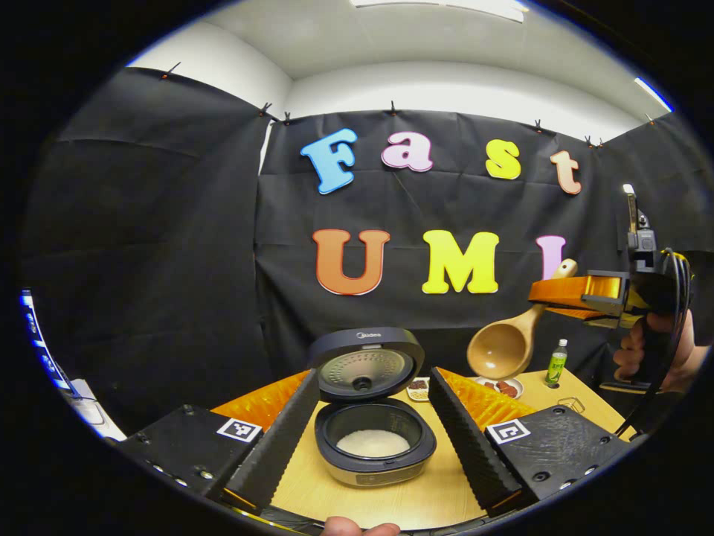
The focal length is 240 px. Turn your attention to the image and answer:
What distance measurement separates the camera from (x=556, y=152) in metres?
0.704

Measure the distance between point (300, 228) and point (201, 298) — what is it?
51.4 centimetres

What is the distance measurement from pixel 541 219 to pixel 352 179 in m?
0.836

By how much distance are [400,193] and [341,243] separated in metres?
0.331

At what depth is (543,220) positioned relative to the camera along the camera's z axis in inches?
30.26

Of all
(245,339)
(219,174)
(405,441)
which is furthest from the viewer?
(245,339)

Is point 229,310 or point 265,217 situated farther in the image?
point 265,217

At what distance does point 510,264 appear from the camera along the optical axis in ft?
2.733

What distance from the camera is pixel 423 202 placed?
89.9cm

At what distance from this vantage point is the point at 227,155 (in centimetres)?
78.1

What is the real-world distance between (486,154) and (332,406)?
1169 millimetres

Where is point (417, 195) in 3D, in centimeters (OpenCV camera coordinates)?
(23.9, -33.5, 89.8)

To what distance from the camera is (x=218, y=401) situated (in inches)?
27.95

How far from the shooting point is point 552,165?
0.720 meters

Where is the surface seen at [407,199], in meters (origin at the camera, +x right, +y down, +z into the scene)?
(0.198, -0.313, 0.909)

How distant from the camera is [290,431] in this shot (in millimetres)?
83

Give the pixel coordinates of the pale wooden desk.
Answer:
(385, 499)

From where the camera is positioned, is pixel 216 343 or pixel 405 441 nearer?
pixel 405 441
